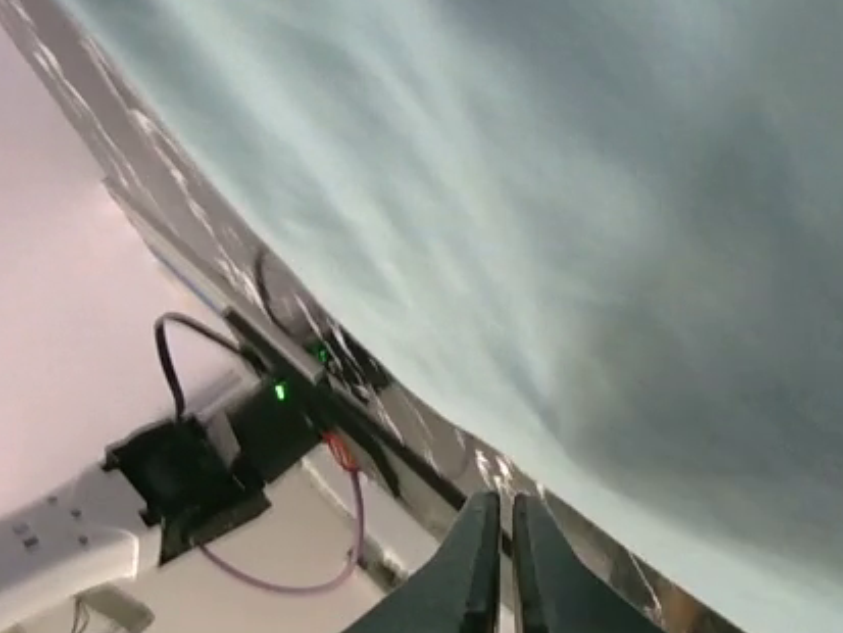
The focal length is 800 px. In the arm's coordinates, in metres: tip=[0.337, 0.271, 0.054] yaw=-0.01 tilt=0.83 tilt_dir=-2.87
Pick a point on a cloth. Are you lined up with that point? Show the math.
Cloth: at (744, 207)
Where the gripper would land, going straight down: (591, 425)
Error right in the image ~ 0.010 m
Error up in the image ~ 0.063 m
Image right, in the arm's axes = (cos(yaw), sin(yaw)) = (cos(-0.01), sin(-0.01)) = (1.000, -0.010)
Image up, in the arm's axes = (-sin(yaw), cos(yaw)) = (0.010, 1.000)
Move = error right * image right + error up * image up = 0.010 * (1.000, -0.010) + 0.063 * (0.010, 1.000) = (0.011, 0.063) m
Target = tip + move = (0.337, 0.271) + (0.011, 0.063) = (0.348, 0.334) m
Length of the move = sqrt(0.011**2 + 0.063**2) = 0.064 m
Lined up (within 0.02 m)? 0.064 >= 0.02, so no
